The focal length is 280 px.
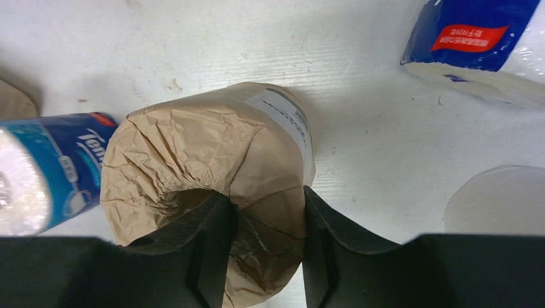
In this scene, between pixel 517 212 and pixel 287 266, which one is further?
pixel 517 212

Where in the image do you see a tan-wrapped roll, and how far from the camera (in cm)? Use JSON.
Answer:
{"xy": [213, 154], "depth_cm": 11.2}

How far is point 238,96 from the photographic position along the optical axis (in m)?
0.13

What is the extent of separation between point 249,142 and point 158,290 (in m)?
0.07

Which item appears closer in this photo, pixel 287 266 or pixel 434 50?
pixel 287 266

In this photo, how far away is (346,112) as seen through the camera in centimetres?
26.1

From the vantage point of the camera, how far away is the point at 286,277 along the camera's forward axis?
0.396ft

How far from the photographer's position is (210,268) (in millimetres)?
86

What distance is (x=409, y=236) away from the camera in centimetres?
27.3

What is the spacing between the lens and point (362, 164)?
0.27 metres

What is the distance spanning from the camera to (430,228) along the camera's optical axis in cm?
26.6

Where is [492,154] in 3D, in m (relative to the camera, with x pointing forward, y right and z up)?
(0.241, 0.194, -0.001)

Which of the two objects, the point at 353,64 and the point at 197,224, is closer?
the point at 197,224

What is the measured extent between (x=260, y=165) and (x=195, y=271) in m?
0.05

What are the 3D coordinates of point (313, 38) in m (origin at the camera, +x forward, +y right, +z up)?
(0.254, 0.039, 0.106)

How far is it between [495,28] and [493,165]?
15.3 centimetres

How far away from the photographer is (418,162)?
256mm

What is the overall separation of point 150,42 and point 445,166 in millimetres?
315
